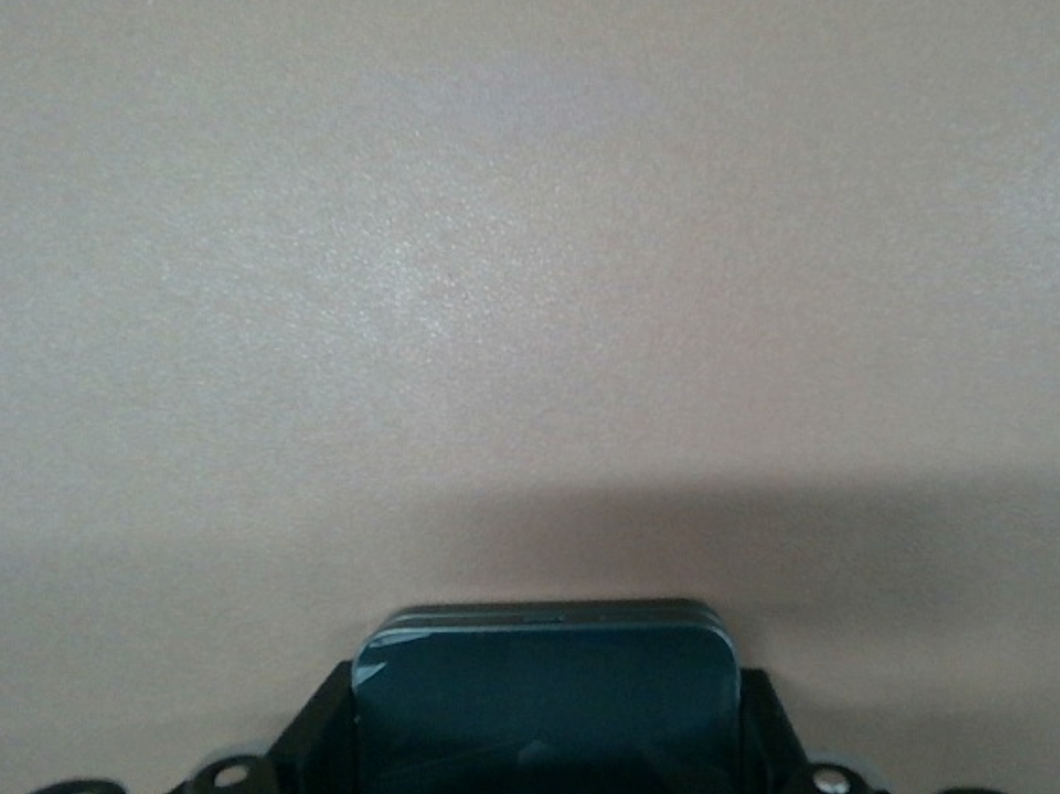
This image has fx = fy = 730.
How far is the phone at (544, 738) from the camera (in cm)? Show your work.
Physical span: about 6.9 cm
Edges: (360, 738), (737, 738)
Apparent span = 737 - 360 = 377 px
Distance from the camera = focal length * physical span / apparent span = 730 * 6.9 / 377 = 13.4 cm
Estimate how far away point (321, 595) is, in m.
0.15
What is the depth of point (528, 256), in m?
0.15
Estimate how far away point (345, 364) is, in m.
0.15
